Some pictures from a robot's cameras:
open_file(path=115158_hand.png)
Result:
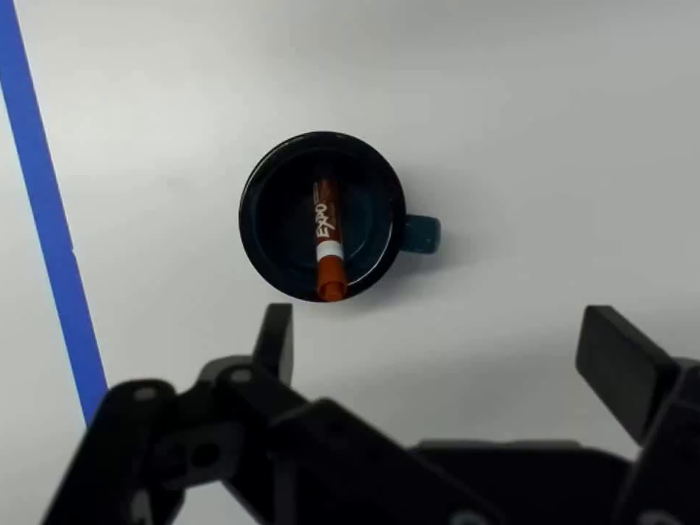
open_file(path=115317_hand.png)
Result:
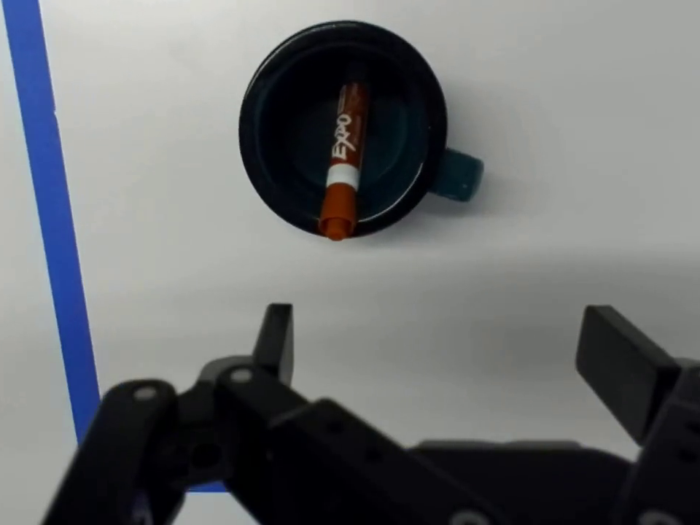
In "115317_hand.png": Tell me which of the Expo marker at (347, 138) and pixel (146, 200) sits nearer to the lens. Expo marker at (347, 138)
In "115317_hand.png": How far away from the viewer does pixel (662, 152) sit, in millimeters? 354
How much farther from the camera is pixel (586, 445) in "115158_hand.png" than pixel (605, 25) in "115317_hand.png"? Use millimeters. 115
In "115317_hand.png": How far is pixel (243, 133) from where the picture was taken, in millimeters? 266
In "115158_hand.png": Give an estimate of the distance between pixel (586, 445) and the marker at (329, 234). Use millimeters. 289
